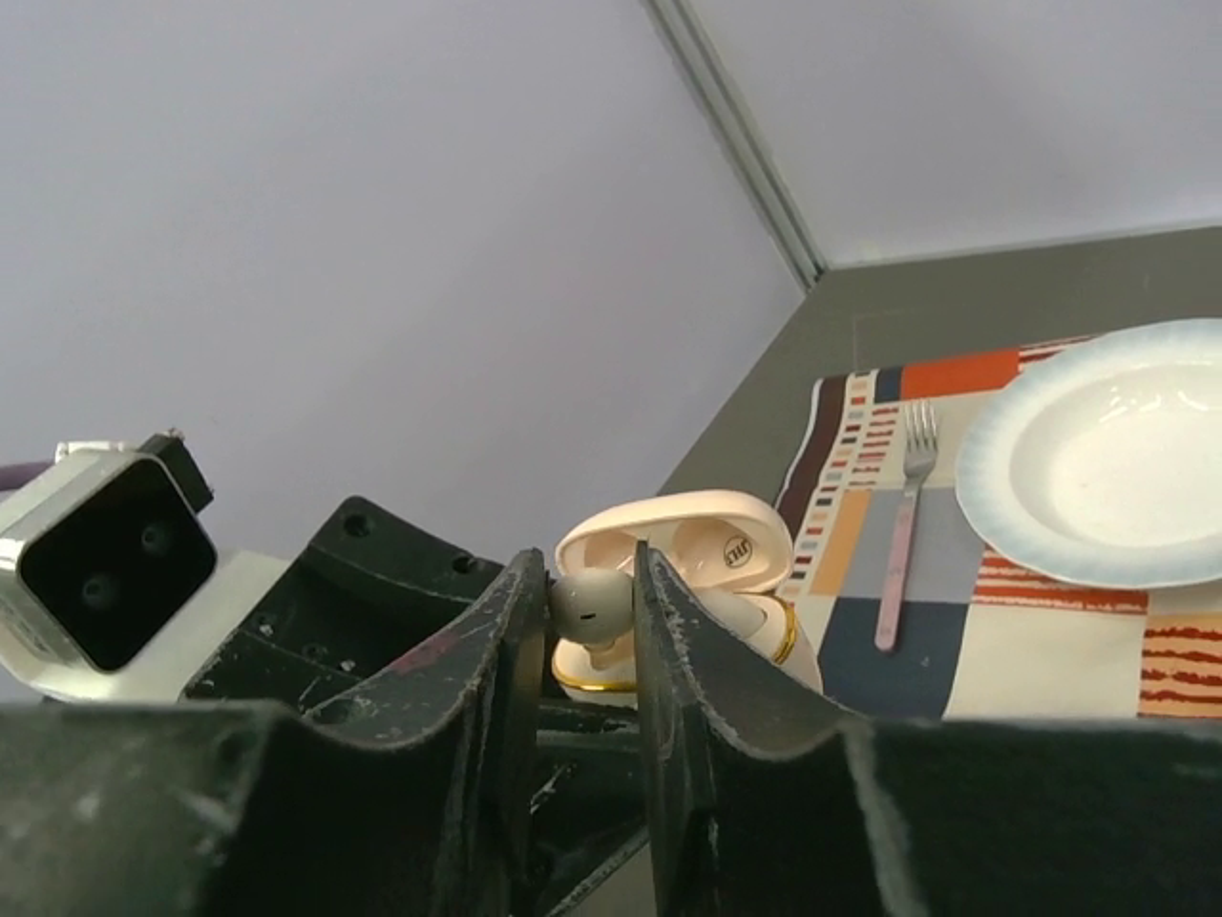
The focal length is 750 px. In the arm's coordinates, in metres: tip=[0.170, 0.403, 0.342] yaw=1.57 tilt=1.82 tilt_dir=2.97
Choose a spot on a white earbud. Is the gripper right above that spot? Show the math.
White earbud: pixel (596, 602)
Spot straight below the gripper: (591, 566)
Gap right in the image ≈ -0.001 m
Gap up in the image ≈ -0.008 m
Image right, in the arm's axes = (cos(yaw), sin(yaw)) = (cos(1.57), sin(1.57)) = (0.001, 1.000)
Image up, in the arm's axes = (-sin(yaw), cos(yaw)) = (-1.000, 0.001)
Move = gap right × image right + gap up × image up = -0.001 × (0.001, 1.000) + (-0.008) × (-1.000, 0.001) = (0.008, -0.001) m
Goal = tip + move = (0.170, 0.403) + (0.008, -0.001) = (0.178, 0.402) m
Length of the move = √(0.008² + (-0.001)²) = 0.008 m
Lined up (within 0.02 m)? 0.008 < 0.02, so yes
